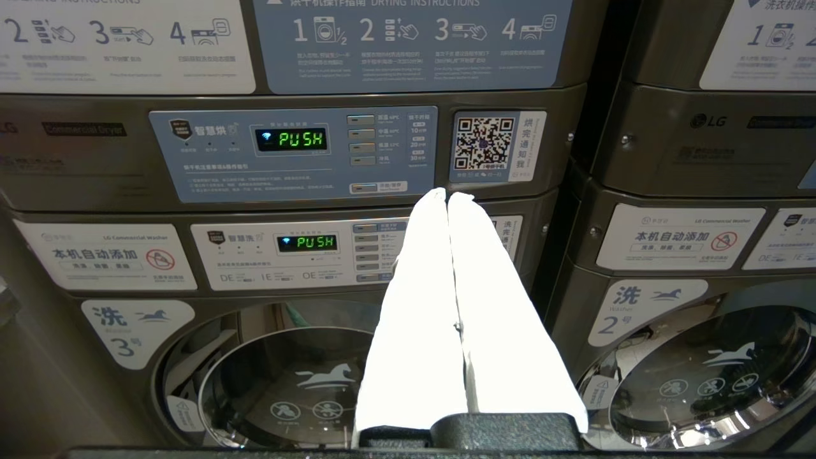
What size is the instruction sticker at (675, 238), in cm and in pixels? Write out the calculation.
Actual span ~ 19.2 cm
Edges: (605, 236), (746, 240)
Span in the image = sqrt((746 - 605)**2 + (240 - 236)**2) = 141 px
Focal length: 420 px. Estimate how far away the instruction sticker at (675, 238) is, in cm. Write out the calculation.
Distance from the camera = focal length * actual span / span in the image = 420 * 19.2 / 141 = 57.2 cm
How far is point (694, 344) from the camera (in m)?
0.725
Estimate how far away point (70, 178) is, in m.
0.448
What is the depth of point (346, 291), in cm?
56.1
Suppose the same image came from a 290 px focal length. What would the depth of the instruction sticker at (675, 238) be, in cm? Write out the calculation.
Distance from the camera = focal length * actual span / span in the image = 290 * 19.2 / 141 = 39.5 cm
